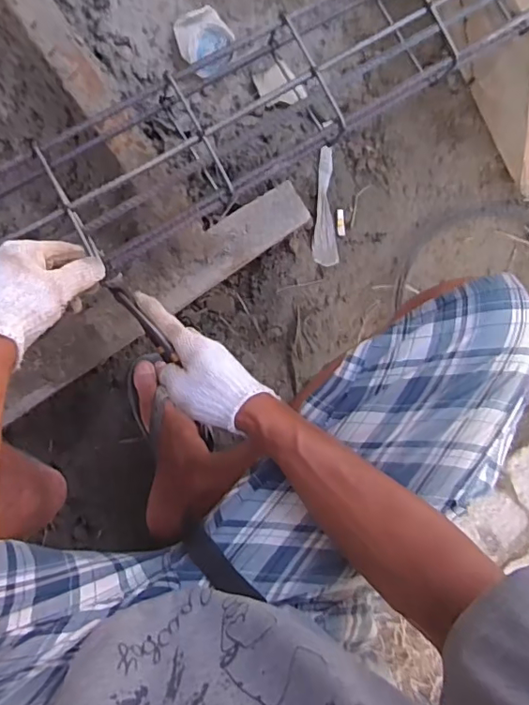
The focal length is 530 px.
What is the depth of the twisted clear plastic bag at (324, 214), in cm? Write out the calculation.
Endpoints: (320, 149), (327, 267)
Real span ≈ 18.5 cm
Span in the image = √((327 − 320)² + (267 − 149)²) = 118 px
Distance = focal length × real span / span in the image = 530 × 18.5 / 118 = 83.1 cm
